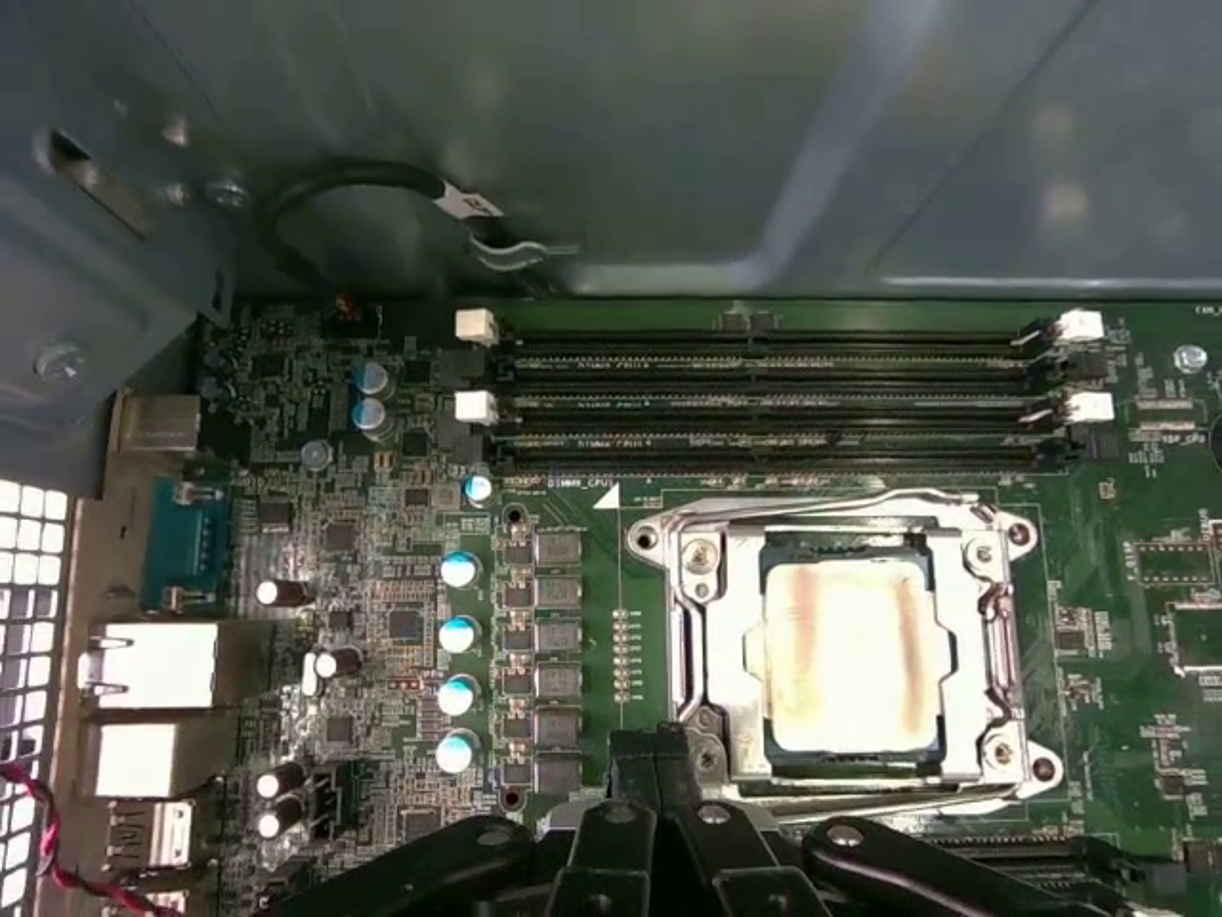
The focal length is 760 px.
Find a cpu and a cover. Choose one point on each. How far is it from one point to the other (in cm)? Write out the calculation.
Cpu: pixel (852, 660), depth ~ 17.5 cm
Cover: pixel (718, 660), depth ~ 17.6 cm
Difference across the image ~ 3.1 cm
Depth difference = 17.6 - 17.5 = 0.1 cm
Straight-line distance = sqrt(difference across the image**2 + depth difference**2) = sqrt(3.1**2 + 0.1**2) = 3.1 cm
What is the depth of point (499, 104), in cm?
12.8
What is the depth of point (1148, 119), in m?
0.13
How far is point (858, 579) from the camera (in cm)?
17.9
